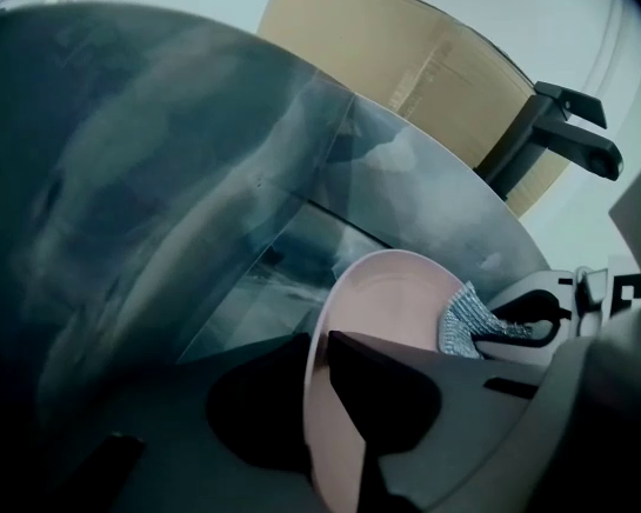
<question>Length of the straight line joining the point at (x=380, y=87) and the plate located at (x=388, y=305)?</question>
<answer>approx 293 mm</answer>
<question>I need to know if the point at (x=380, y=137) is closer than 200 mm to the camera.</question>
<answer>Yes.</answer>
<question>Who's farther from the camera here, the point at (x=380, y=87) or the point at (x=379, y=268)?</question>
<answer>I think the point at (x=380, y=87).</answer>
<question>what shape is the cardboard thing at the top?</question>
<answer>It looks boxy, with flat sides.</answer>
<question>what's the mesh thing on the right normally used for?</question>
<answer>It's normally used for scrubbing dishes clean.</answer>
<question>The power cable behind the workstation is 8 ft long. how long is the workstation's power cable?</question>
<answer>8 ft</answer>
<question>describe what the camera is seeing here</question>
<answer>A gripper with black fingertips holds a pink plate while another gripper presses a bluish mesh scrubber against it, with a shiny surface and a cardboard box behind.</answer>
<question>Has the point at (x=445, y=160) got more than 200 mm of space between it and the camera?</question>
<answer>No.</answer>
